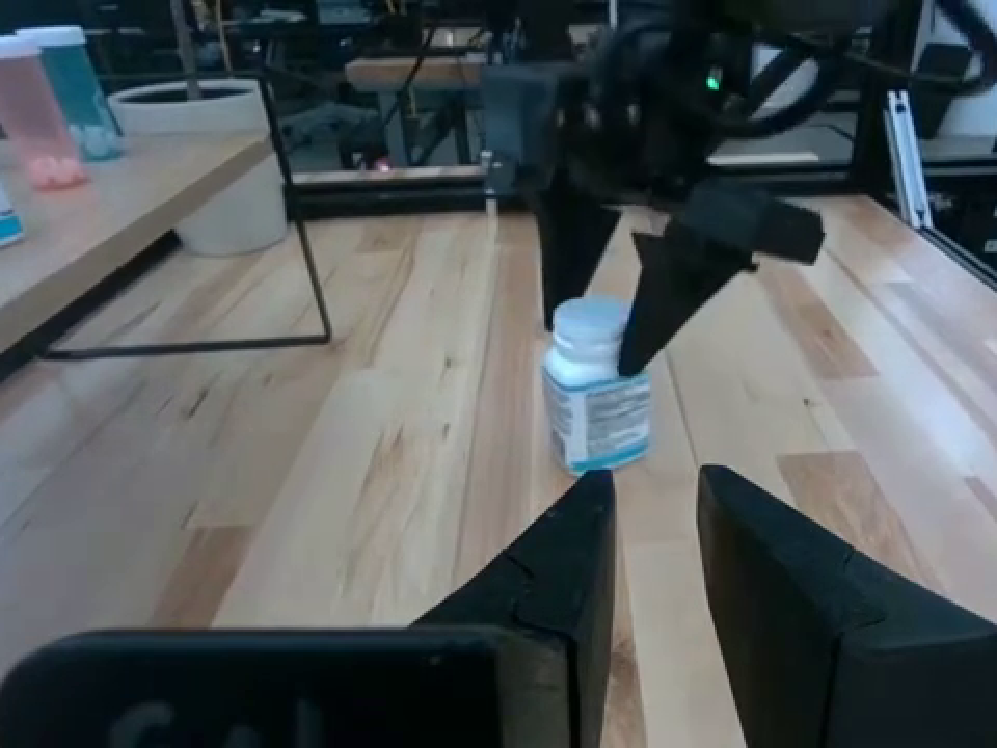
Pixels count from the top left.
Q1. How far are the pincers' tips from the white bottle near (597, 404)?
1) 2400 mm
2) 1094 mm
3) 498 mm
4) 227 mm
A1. 4

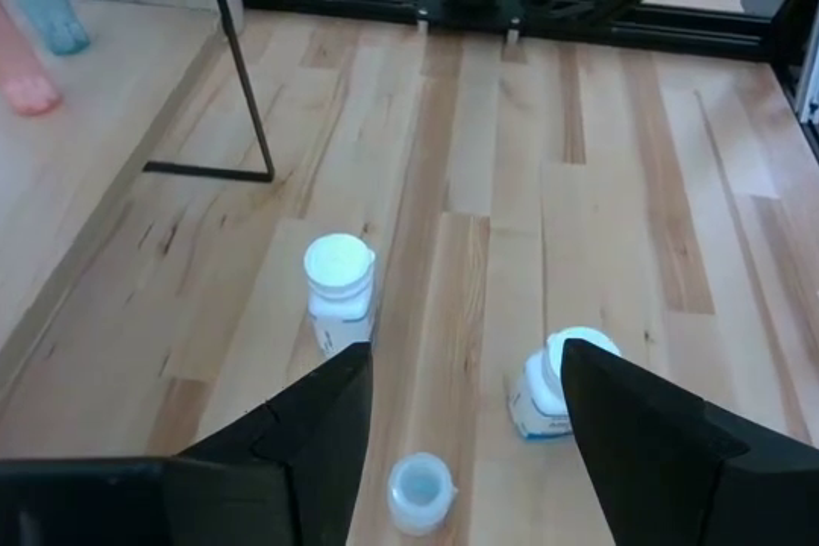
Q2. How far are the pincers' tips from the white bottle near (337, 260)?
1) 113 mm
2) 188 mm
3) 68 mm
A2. 2

